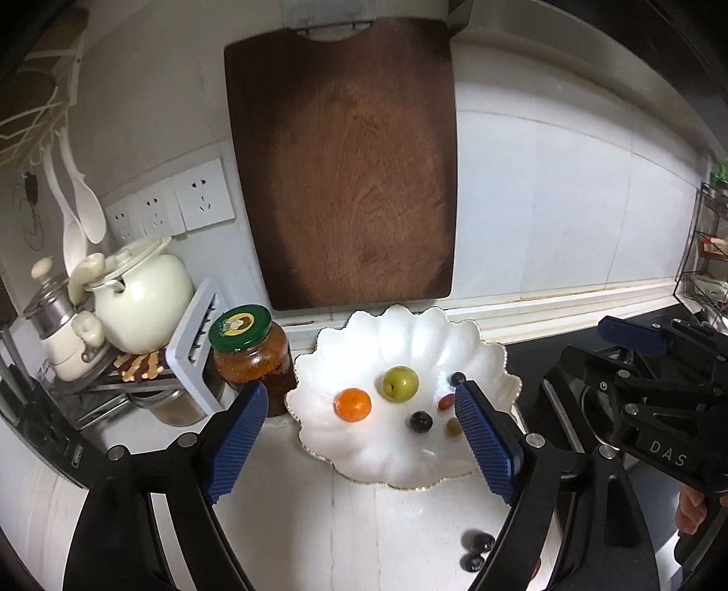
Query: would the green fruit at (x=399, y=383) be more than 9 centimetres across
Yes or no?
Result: no
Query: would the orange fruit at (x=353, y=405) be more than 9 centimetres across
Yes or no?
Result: no
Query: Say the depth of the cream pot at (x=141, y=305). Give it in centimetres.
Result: about 26.4 centimetres
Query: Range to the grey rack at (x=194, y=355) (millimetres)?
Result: about 299 millimetres
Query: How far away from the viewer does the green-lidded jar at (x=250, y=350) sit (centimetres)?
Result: about 30.2 centimetres
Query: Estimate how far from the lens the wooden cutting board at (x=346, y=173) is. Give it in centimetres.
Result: about 30.2 centimetres
